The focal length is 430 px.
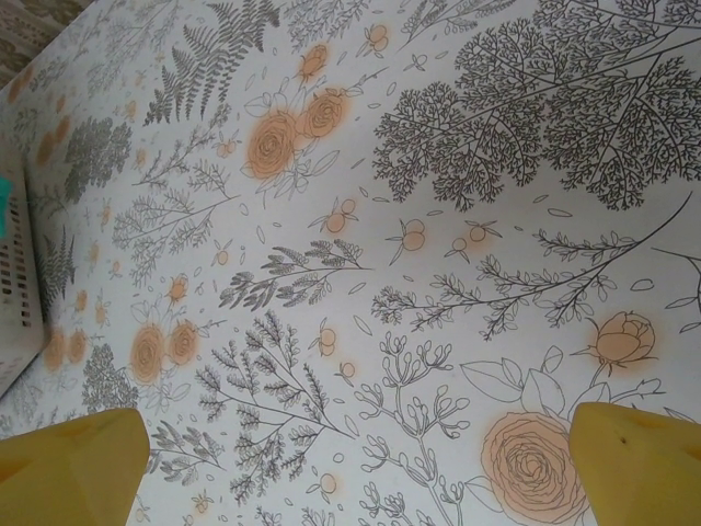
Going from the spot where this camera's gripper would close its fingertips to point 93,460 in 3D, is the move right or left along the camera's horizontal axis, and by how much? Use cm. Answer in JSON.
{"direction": "left", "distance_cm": 4.8}

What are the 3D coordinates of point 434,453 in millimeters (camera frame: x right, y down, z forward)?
(34, 80, 179)

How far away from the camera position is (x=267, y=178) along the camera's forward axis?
26.4 cm

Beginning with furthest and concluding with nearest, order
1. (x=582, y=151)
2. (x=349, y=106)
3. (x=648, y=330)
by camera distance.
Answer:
(x=349, y=106) > (x=582, y=151) > (x=648, y=330)

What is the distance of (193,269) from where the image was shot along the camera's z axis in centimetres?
28.9

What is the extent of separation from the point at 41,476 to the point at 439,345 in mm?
148

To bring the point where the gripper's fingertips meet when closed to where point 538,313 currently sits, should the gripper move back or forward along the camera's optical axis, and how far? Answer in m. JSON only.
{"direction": "forward", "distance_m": 0.072}

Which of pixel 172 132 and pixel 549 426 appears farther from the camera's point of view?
pixel 172 132

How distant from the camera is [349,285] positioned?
0.710ft

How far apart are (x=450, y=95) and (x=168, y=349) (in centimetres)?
23.9

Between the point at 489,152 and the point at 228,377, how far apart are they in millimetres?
189

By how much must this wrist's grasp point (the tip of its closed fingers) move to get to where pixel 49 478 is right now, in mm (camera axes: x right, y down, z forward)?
(-48, -2, -27)

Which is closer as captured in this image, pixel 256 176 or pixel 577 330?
pixel 577 330

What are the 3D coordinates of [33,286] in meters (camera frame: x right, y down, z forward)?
(-0.303, 0.023, 0.400)

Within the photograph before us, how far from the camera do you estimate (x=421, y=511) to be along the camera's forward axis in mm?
177

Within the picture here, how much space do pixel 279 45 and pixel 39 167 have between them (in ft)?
1.198

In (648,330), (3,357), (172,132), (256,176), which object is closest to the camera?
(648,330)

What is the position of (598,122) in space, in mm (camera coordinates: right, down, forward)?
(95, -55, 165)

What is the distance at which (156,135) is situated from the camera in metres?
0.346

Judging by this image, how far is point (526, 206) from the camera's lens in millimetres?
175

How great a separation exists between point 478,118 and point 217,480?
23.9cm

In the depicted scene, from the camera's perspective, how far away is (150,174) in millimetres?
342

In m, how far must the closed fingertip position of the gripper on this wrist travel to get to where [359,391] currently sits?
0.113

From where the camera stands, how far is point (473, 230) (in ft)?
0.609

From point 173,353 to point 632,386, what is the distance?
0.259 metres

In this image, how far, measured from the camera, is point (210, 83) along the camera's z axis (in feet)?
1.034

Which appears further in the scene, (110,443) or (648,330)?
(648,330)
